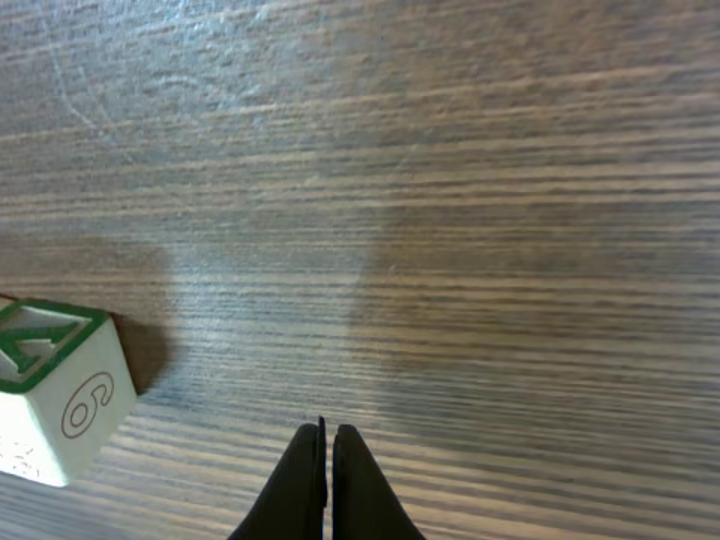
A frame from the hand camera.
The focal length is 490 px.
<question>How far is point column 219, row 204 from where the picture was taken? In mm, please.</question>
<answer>94mm</answer>
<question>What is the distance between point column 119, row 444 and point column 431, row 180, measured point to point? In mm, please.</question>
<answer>130mm</answer>
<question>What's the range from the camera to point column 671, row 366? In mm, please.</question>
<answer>90mm</answer>
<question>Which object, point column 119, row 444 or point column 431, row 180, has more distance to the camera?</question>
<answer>point column 119, row 444</answer>
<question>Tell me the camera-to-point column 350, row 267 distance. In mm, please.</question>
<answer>95mm</answer>
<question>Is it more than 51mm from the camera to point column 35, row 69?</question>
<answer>yep</answer>
